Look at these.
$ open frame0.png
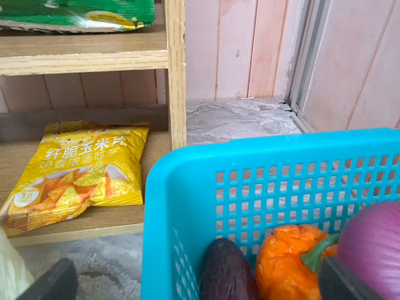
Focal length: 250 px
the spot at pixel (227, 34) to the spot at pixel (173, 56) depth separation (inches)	11.8
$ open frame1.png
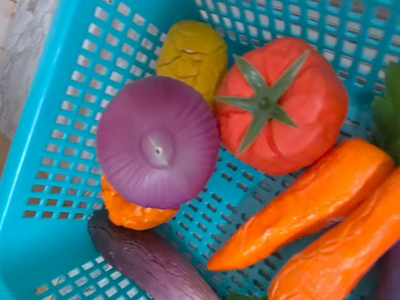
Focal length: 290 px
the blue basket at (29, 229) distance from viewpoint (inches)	8.5
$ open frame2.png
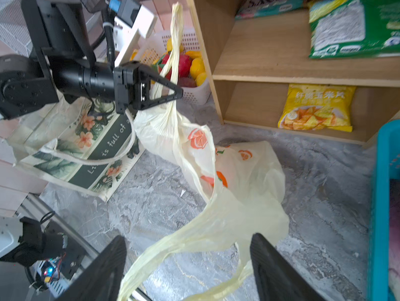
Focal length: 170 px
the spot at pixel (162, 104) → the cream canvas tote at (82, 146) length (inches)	9.8
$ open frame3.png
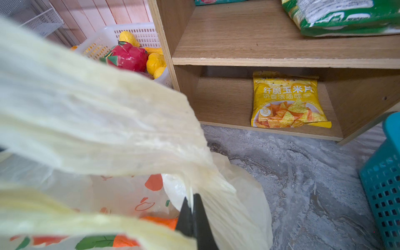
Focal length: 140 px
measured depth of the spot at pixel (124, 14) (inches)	19.5
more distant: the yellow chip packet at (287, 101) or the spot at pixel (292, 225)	yellow chip packet at (287, 101)
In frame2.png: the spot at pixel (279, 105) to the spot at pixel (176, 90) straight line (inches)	11.8
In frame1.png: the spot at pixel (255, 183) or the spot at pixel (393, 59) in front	spot at pixel (393, 59)
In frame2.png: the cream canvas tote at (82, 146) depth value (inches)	15.4
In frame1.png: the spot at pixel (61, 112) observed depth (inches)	8.0
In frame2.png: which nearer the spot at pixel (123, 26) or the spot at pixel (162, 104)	spot at pixel (123, 26)
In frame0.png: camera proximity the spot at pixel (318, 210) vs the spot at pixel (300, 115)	spot at pixel (318, 210)
